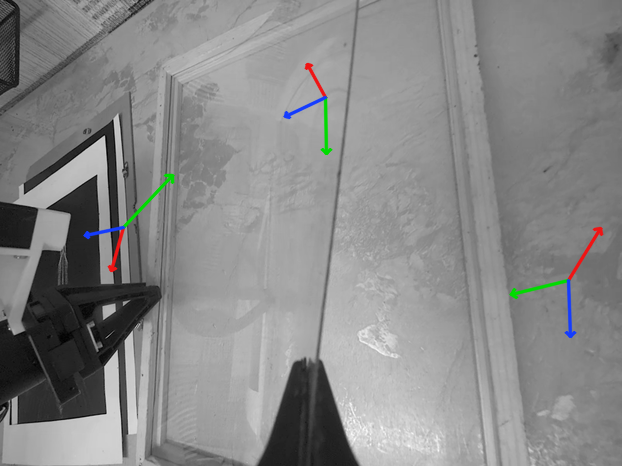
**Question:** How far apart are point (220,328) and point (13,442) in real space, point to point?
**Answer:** That's roughly 43.7 centimetres.

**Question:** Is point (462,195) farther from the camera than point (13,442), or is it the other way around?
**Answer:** Point (13,442) is the farther one.

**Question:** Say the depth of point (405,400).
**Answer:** I'd say 19.7 centimetres.

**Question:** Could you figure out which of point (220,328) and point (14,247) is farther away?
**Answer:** Looks like point (220,328).

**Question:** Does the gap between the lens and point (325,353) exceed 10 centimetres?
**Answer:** Yes

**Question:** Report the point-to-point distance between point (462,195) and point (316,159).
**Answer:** Looks like 12.5 centimetres.

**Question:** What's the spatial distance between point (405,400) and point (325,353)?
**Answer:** 6.7 centimetres

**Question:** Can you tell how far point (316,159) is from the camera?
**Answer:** Point (316,159) sits about 24.8 centimetres away.

